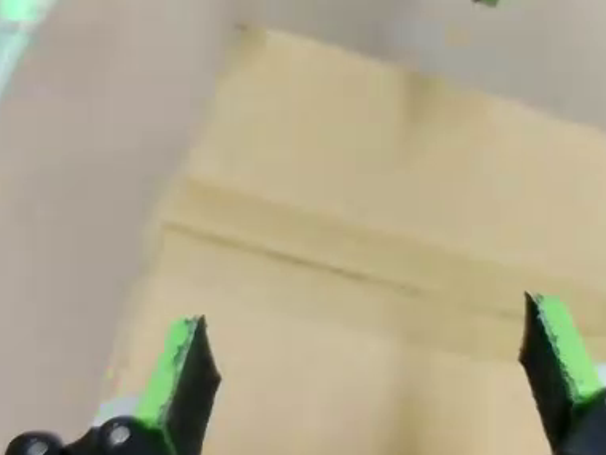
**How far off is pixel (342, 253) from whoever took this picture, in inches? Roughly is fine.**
About 10 in.

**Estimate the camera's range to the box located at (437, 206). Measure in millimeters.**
I'd say 268 mm.

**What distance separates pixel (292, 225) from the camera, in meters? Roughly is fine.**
The depth is 0.25 m.

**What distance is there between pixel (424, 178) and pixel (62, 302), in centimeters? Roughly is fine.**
Close to 22 cm.

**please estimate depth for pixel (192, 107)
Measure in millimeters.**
391 mm, roughly.

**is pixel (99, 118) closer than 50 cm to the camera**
Yes.

